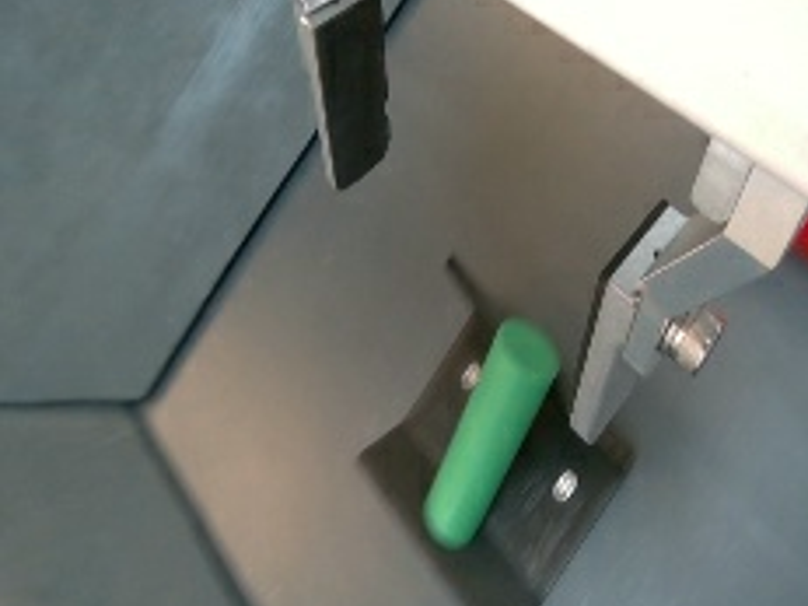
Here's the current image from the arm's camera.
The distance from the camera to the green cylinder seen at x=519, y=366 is 25.3 cm.
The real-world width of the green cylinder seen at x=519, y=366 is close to 3.0 cm.
